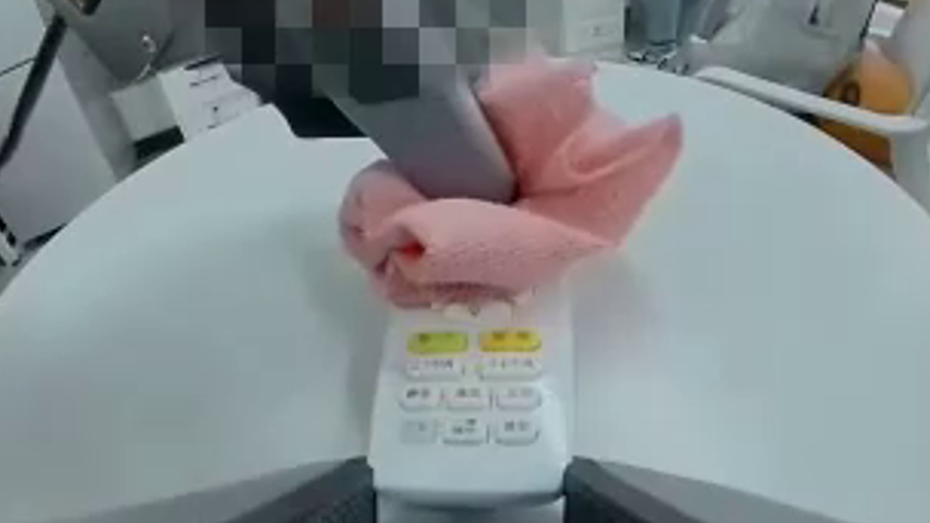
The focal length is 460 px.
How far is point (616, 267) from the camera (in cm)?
17.3
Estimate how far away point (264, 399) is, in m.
0.145
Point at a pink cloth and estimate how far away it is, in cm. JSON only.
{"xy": [585, 169], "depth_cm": 14.6}
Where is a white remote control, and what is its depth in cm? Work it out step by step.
Position in the image: (475, 386)
Edges: (377, 396), (570, 396)
Size in pixels = 570 - 377 = 193 px
True size ≈ 4.9 cm
Distance = focal length · true size / size in pixels = 460 · 4.9 / 193 = 11.7 cm
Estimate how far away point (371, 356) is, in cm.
15.5
